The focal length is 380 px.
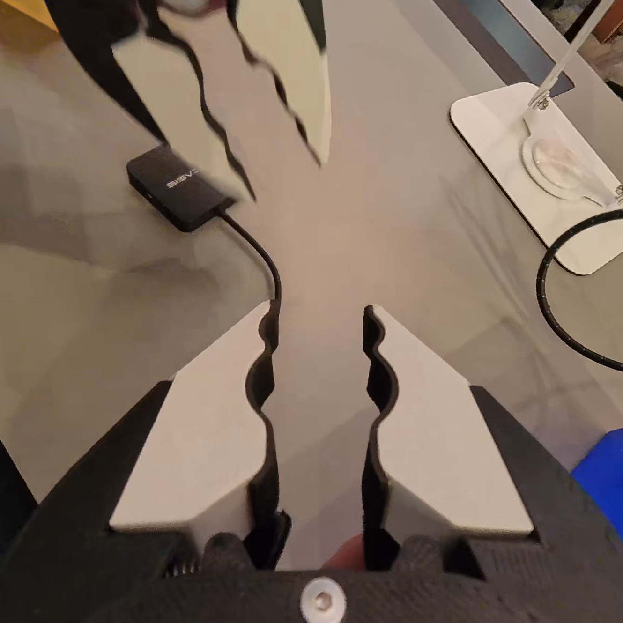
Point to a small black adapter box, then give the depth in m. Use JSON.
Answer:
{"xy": [177, 194], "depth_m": 0.274}

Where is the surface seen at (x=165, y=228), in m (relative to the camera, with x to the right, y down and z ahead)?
(-0.101, -0.056, 0.275)

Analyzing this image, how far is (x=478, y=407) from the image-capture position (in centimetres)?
8.4

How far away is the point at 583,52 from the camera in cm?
208.4

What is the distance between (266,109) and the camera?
34.7 centimetres

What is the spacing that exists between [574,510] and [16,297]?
0.922ft

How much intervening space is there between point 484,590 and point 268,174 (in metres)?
0.314

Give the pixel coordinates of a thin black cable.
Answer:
(262, 254)

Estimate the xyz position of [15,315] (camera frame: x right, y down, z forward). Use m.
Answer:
(-0.172, 0.004, 0.227)

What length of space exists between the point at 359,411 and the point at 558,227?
0.293 meters

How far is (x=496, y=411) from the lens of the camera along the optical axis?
3.28 inches

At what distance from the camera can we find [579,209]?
15.78 inches

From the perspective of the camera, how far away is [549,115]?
1.487 feet

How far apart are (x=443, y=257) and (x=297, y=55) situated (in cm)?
20.8

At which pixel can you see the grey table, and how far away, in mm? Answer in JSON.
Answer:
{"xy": [382, 206], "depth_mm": 337}

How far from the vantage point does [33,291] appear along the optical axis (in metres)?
0.235

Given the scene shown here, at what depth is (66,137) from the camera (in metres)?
0.285
